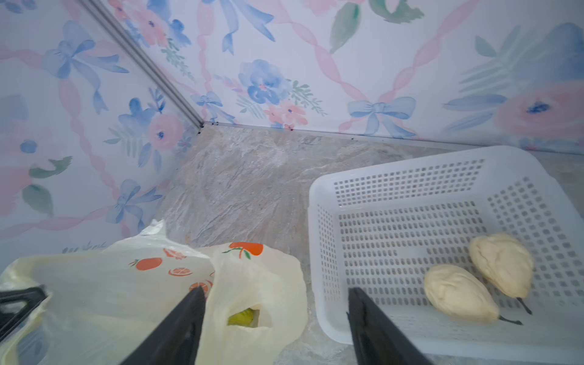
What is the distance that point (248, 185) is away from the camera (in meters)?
0.621

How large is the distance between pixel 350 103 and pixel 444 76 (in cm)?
18.6

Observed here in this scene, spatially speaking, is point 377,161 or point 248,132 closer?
point 377,161

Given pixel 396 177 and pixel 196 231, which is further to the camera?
pixel 196 231

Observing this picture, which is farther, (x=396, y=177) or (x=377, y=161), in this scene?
(x=377, y=161)

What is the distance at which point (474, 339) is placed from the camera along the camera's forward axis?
258mm

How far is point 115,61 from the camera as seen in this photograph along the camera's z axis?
1.976ft

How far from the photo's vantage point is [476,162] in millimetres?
354

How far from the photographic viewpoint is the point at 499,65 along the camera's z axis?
33.2 centimetres

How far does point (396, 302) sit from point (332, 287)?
119 millimetres

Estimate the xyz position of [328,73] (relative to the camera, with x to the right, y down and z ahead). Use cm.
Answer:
(11.3, -23.5, 46.9)

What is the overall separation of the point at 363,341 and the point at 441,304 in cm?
33.4

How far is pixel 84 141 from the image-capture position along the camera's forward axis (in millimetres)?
572

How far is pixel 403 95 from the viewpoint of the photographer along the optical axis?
438 millimetres

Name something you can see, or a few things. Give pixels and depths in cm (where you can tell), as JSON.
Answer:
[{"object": "white perforated plastic basket", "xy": [319, 202], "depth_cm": 42.5}, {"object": "bright green pear", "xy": [241, 315]}]

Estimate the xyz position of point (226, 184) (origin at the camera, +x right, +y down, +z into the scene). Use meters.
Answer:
(-0.168, 0.006, 0.651)

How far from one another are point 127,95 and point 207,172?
0.323 m

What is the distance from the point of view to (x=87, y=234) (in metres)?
0.620
